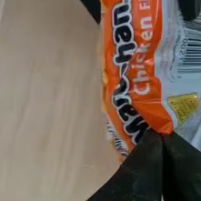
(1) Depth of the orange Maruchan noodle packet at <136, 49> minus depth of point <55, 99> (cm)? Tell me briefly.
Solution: -11.2 cm, approximately.
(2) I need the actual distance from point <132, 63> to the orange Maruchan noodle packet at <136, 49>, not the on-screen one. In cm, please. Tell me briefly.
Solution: roughly 0.5 cm
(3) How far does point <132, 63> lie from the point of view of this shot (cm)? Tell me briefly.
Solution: 9.3 cm or so.
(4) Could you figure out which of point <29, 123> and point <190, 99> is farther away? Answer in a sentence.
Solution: Point <29, 123> is the farther one.
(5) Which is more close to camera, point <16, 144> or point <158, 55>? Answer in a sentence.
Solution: I'd say point <158, 55>.
